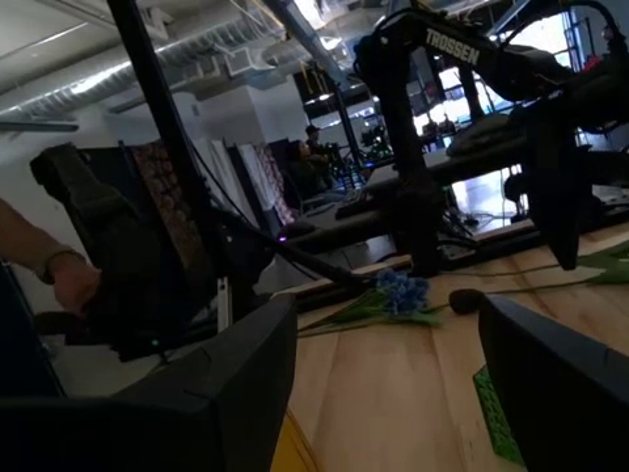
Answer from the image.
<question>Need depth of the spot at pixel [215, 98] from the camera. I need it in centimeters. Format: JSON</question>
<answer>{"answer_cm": 517.1}</answer>
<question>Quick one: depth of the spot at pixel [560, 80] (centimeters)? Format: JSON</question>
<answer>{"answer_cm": 46.4}</answer>
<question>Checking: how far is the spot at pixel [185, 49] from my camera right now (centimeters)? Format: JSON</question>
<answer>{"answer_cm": 445.1}</answer>
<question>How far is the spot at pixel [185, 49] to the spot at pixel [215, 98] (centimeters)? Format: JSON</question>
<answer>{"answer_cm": 78.3}</answer>
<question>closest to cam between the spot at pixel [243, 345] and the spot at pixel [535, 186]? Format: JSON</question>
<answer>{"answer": "spot at pixel [243, 345]"}</answer>
